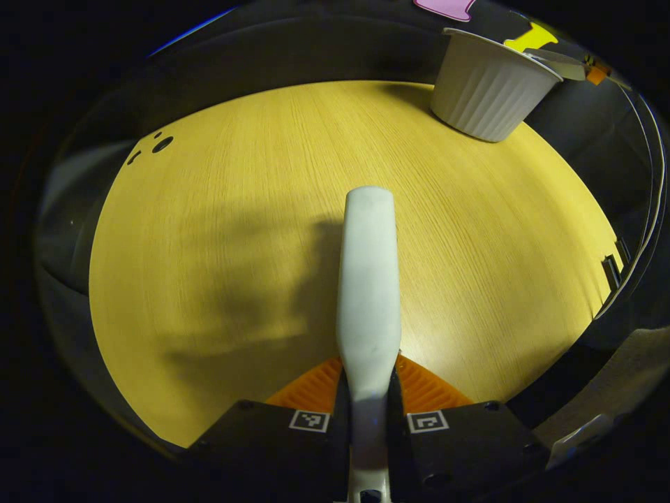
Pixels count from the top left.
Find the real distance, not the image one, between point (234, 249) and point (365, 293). 15.7 centimeters
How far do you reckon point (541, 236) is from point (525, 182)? 11.7 centimeters
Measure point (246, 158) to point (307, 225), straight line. 15.3 centimeters
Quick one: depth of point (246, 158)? 26.4 centimeters
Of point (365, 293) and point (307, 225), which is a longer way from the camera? point (307, 225)
